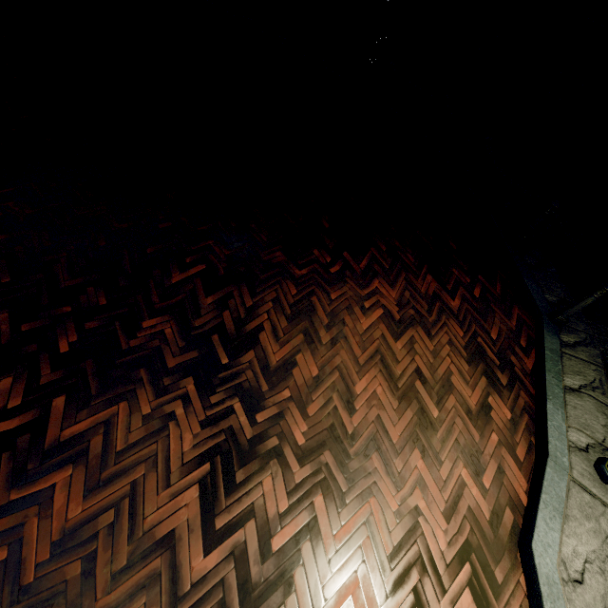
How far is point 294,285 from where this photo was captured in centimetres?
419

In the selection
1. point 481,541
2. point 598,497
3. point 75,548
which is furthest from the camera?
point 598,497

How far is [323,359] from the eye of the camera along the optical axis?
142 inches

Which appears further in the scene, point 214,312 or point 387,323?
point 387,323

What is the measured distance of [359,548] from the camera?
103 inches

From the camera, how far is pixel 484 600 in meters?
2.61

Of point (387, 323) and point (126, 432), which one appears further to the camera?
point (387, 323)

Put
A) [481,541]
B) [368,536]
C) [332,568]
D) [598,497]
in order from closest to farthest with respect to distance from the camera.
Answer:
[332,568]
[368,536]
[481,541]
[598,497]

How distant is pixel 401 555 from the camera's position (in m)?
2.66

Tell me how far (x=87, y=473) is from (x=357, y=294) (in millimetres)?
3520

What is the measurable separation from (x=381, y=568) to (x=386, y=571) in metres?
0.04

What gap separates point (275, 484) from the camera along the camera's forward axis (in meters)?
2.75

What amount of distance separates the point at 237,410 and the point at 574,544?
3467 millimetres

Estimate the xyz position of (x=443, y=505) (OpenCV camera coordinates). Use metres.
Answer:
(1.36, 1.98, 2.98)

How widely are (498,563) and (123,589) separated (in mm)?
3154

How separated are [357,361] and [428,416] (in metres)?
1.01

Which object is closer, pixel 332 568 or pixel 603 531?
pixel 332 568

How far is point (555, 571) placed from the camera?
2717 mm

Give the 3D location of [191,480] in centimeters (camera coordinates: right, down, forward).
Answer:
(-97, 152, 262)

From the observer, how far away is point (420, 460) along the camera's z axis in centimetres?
319

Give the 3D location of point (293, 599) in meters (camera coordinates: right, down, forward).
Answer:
(-0.08, 2.27, 2.33)

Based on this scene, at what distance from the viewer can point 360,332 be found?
3.99 metres

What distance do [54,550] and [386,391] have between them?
3.17m
